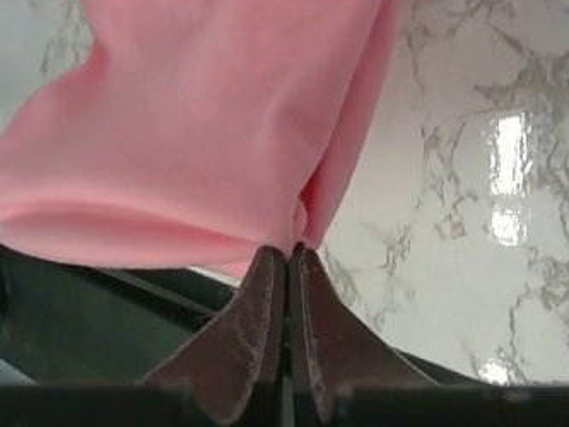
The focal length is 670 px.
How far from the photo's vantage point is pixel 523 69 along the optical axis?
204 millimetres

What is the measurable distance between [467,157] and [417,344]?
0.08 m

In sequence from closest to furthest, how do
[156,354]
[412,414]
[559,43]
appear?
[412,414] → [559,43] → [156,354]

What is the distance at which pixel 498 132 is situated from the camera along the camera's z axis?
0.22 m

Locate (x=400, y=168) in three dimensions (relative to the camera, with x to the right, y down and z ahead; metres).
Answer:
(0.043, -0.017, 0.247)

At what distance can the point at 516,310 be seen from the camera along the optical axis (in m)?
0.24

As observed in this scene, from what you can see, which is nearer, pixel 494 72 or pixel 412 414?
pixel 412 414

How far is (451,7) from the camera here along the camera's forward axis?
0.697ft

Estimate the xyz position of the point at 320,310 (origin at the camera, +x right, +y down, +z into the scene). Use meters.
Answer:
(0.006, 0.015, 0.105)

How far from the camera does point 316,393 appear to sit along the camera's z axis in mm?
72

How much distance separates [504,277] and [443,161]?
1.81 inches

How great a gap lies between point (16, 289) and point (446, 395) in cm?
50.2

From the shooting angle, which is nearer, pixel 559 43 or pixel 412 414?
pixel 412 414

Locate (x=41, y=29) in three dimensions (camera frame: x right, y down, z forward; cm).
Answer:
(-13.5, -10.3, 36.8)

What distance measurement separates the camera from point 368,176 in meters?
0.26

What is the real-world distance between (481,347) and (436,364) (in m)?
0.02

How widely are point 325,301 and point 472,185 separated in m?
0.14

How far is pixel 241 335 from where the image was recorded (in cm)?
9.5

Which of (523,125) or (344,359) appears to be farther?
(523,125)

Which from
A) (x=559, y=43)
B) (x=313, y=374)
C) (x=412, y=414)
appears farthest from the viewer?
(x=559, y=43)

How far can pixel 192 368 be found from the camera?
0.08m

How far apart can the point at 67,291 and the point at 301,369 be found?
15.25 inches

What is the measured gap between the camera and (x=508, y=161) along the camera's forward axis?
0.22 metres
